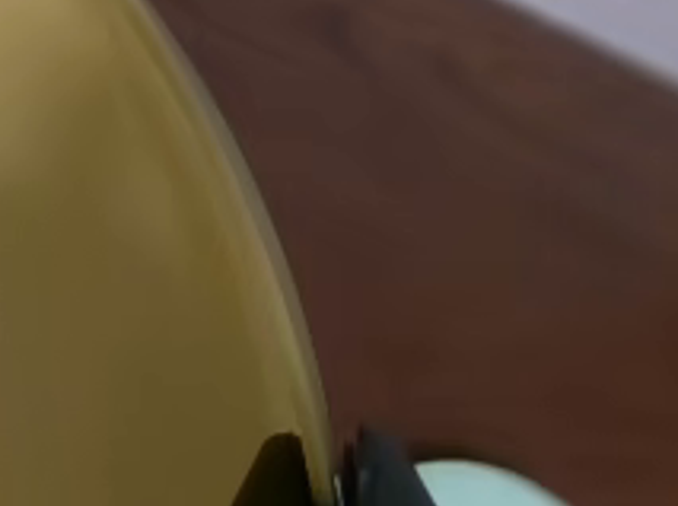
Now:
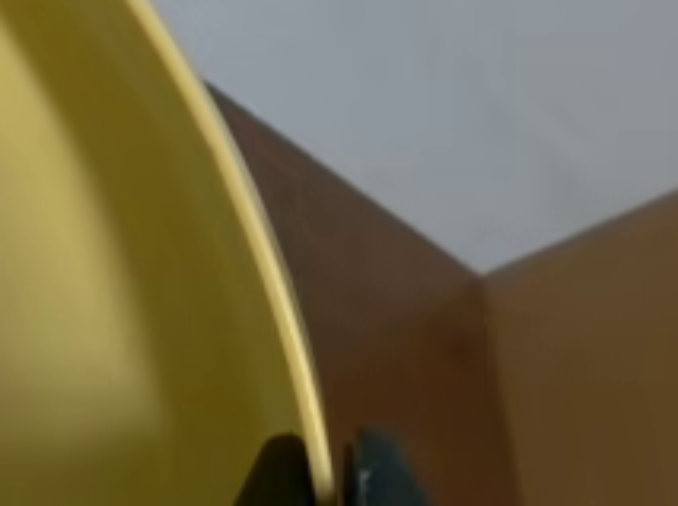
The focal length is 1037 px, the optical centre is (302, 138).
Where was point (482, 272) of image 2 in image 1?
out of view
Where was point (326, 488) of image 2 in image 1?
on the gripper
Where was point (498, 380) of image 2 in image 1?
out of view
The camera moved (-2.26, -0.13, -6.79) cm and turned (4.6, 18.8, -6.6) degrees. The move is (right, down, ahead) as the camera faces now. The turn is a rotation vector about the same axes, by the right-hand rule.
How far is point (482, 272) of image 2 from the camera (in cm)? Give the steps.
In image 1: out of view, so can't triangulate
Estimated depth ≈ 89.8 cm
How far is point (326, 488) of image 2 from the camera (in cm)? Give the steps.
In image 1: it moves with the camera, so can't triangulate
Estimated depth ≈ 8.4 cm
